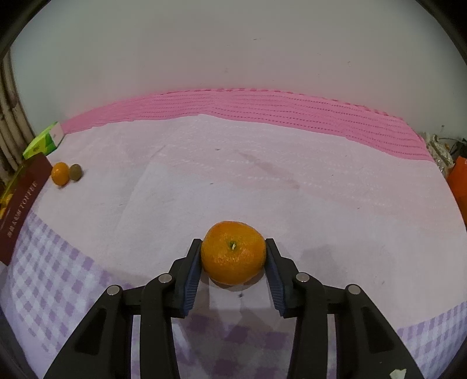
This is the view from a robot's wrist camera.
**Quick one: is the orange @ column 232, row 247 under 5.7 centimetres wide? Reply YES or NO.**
YES

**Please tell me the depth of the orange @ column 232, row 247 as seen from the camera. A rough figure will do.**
The orange @ column 232, row 247 sits about 10 centimetres away.

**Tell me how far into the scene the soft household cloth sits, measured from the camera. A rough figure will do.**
Looks like 14 centimetres.

